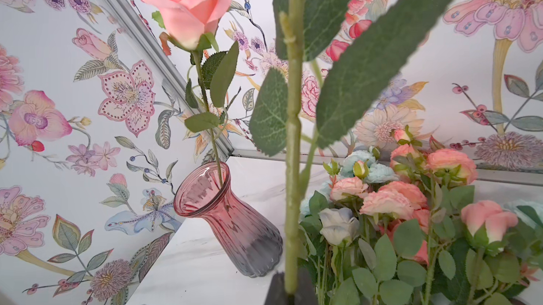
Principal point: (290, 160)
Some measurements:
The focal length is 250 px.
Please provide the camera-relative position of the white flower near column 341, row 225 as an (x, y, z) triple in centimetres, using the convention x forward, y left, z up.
(36.9, -8.4, -10.4)
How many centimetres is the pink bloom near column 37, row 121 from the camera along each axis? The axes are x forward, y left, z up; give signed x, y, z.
(49.3, 50.2, 5.5)
